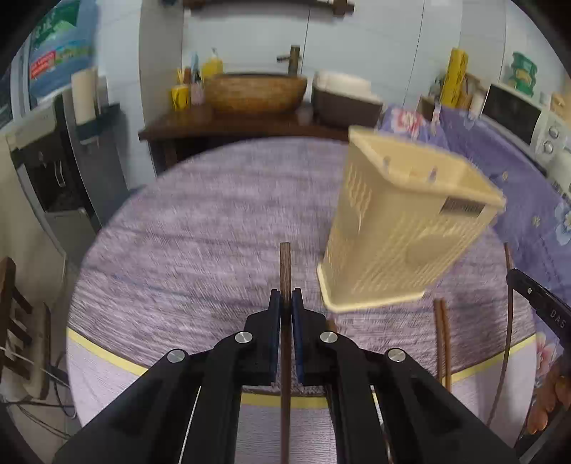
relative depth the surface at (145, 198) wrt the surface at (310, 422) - 168 mm
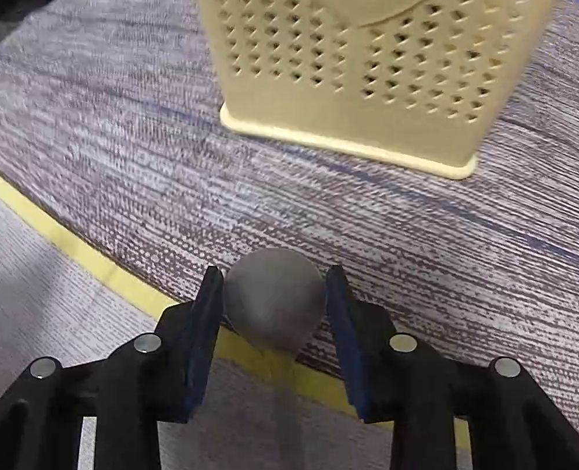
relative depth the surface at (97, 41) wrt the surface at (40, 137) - 49 mm
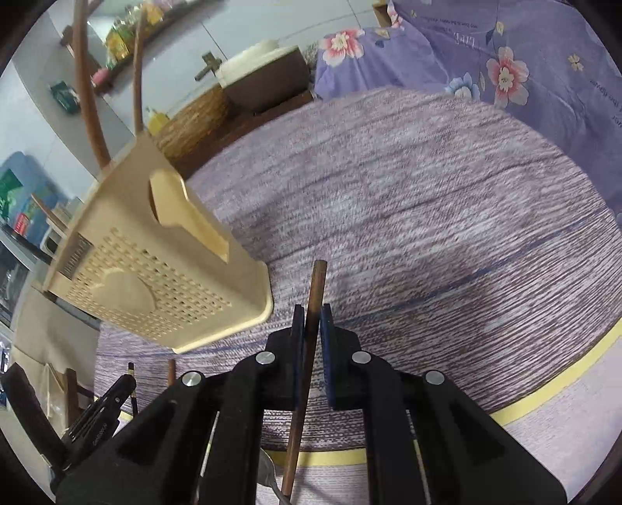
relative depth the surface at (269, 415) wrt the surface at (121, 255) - 36 mm
